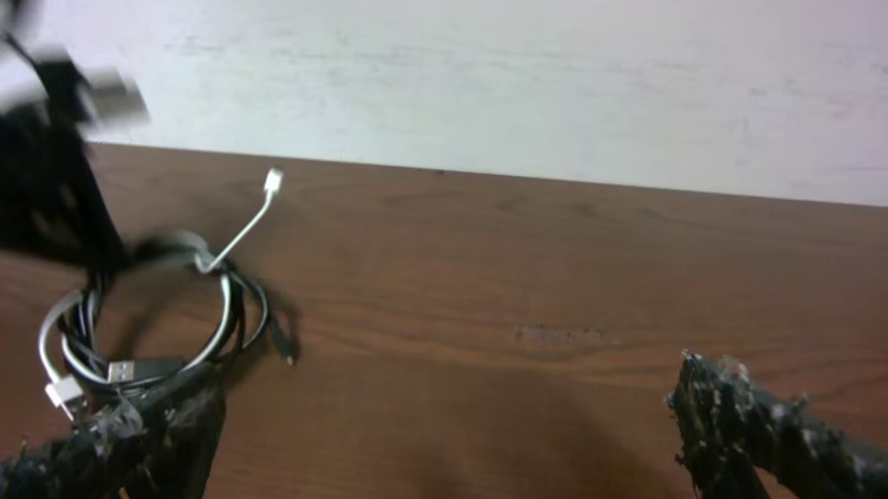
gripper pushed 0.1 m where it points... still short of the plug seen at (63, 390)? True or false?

true

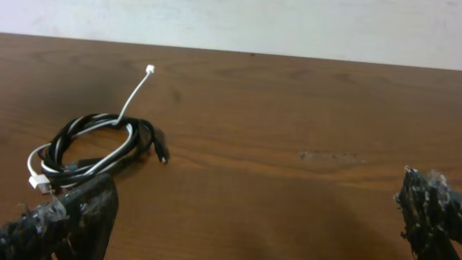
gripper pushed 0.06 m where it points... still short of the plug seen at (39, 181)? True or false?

true

